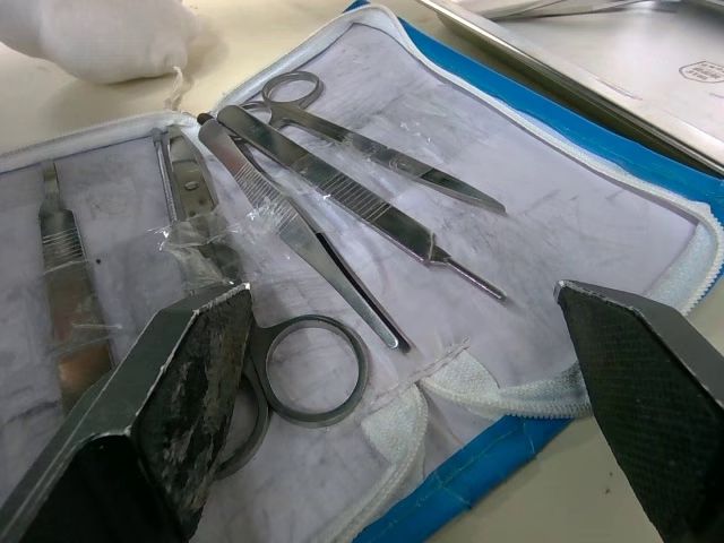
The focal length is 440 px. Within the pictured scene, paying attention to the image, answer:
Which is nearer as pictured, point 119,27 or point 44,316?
point 44,316

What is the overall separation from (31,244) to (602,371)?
0.14 meters

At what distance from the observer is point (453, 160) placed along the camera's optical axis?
0.447ft

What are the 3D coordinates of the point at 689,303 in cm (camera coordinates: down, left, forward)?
(0.8, -7.2, 9.5)

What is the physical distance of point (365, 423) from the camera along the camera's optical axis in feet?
0.30

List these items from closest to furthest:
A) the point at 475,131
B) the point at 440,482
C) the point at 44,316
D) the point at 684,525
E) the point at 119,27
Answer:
the point at 684,525
the point at 440,482
the point at 44,316
the point at 475,131
the point at 119,27

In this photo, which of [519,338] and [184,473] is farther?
[519,338]

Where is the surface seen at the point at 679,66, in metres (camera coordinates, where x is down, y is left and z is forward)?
(-0.083, -0.133, 0.182)

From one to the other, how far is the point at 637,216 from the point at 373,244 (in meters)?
0.07

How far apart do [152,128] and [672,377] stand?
168 millimetres

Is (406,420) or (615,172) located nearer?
(406,420)

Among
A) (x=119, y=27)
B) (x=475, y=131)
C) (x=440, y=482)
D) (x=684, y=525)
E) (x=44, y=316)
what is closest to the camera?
(x=684, y=525)

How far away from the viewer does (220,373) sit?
84mm

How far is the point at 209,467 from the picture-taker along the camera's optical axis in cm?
7.8

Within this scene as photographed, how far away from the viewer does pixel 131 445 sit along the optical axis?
5.5 cm

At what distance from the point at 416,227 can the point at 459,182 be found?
0.02 m

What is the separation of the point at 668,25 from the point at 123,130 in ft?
0.82

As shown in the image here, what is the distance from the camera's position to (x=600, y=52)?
18.9 cm

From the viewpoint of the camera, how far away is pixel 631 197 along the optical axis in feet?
0.39

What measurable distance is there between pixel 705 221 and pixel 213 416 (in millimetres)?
122

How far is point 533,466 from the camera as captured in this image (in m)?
0.09

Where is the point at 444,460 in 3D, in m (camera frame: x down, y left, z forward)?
(0.037, -0.016, 0.085)

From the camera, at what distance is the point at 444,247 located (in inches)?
4.56
